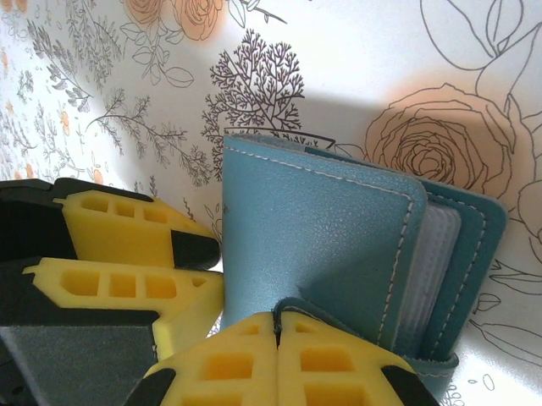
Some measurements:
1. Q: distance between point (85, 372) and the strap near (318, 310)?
The distance is about 6.8 centimeters.
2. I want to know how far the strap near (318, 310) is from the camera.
The camera is 9.1 centimeters from the strap near (318, 310).
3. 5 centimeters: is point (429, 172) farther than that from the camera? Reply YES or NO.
YES
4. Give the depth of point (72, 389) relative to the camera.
About 9.3 centimeters from the camera.
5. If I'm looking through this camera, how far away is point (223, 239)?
Maybe 11.8 centimeters.
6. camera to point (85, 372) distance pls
The camera is 9.2 centimeters from point (85, 372).
